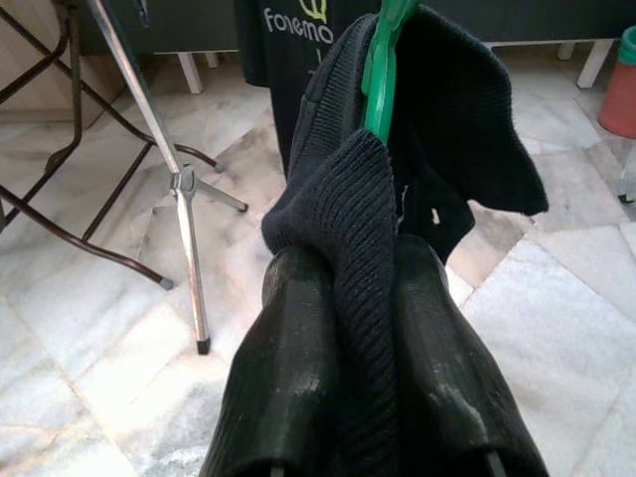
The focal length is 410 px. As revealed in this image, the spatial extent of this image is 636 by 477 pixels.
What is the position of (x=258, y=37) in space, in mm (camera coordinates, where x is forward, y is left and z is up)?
(701, 111, 352)

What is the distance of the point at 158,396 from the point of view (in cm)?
82.9

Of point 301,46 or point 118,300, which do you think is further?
point 118,300

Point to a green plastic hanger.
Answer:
(380, 70)

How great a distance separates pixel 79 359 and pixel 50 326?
0.14 meters

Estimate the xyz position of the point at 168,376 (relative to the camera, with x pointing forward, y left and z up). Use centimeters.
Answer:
(85.6, 33.0, -30.1)

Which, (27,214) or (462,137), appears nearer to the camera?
(462,137)

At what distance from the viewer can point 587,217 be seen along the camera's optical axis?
3.497 feet

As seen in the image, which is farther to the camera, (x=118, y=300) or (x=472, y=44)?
(x=118, y=300)

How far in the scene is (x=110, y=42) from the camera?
625mm

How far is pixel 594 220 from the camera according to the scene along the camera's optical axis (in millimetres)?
1056

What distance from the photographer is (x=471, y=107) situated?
118 millimetres

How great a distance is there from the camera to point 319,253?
0.250 feet

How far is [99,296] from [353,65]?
1.08m

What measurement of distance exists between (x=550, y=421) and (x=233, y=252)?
0.80m

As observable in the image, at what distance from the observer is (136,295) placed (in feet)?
3.27

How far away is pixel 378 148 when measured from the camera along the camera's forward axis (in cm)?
7.0

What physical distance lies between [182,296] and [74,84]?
0.66 metres
